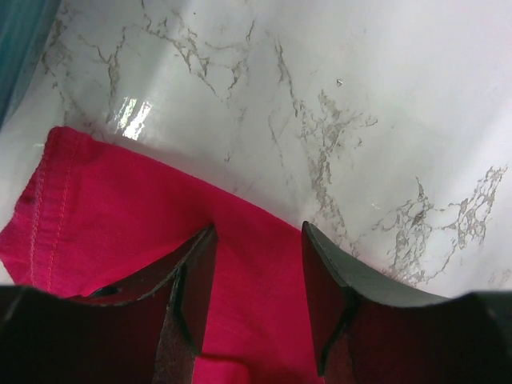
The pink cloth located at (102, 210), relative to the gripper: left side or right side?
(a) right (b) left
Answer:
b
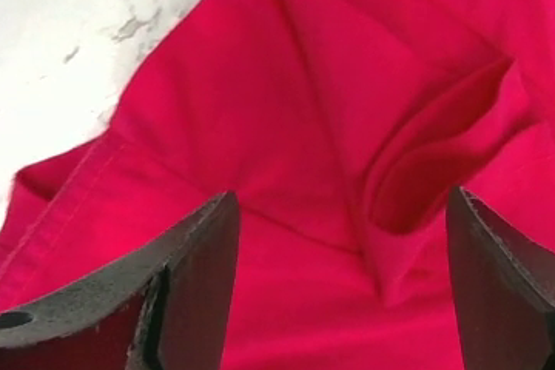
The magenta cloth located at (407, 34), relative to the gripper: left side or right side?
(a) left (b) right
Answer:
b
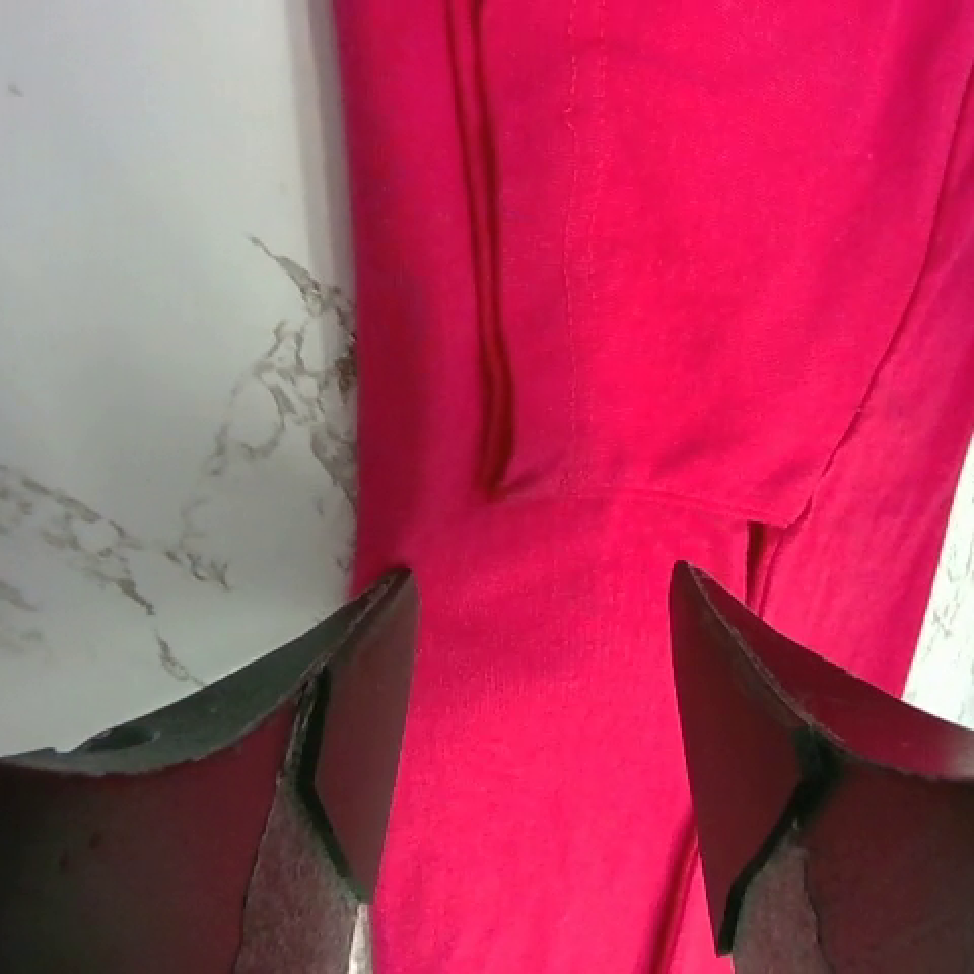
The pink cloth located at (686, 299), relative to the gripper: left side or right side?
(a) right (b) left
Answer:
a
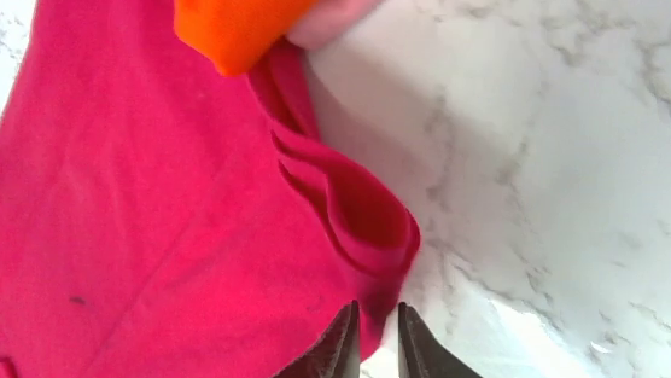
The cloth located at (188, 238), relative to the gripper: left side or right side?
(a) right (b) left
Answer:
b
